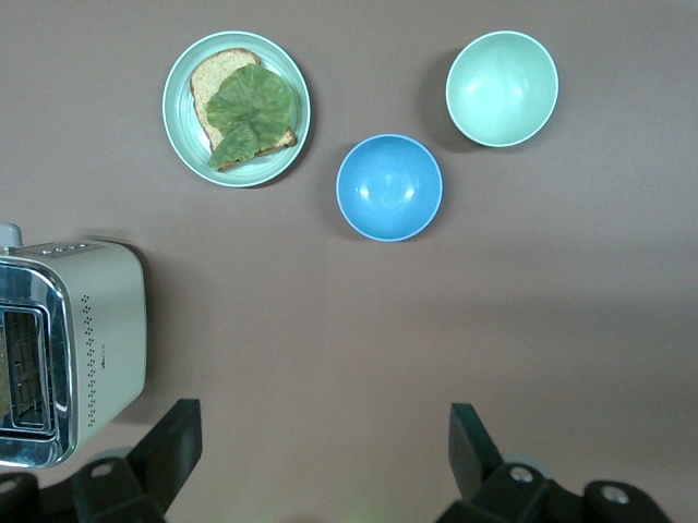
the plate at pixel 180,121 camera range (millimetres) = 574
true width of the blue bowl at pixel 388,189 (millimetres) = 136
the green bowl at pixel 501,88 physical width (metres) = 0.136
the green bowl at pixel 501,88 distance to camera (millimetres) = 557
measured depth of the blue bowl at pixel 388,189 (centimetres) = 57.9
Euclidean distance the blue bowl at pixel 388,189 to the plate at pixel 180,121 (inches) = 11.8
